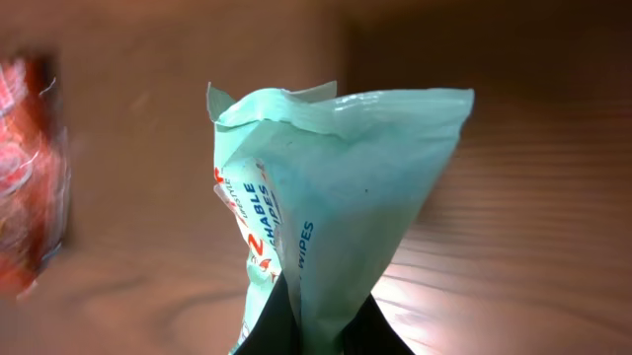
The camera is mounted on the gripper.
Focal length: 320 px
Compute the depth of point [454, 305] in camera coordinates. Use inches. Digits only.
6.8

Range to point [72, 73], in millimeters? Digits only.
228

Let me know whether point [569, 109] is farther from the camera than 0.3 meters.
no

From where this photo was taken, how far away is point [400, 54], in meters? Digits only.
0.161

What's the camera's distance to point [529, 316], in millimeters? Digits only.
161

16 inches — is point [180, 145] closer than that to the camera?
yes

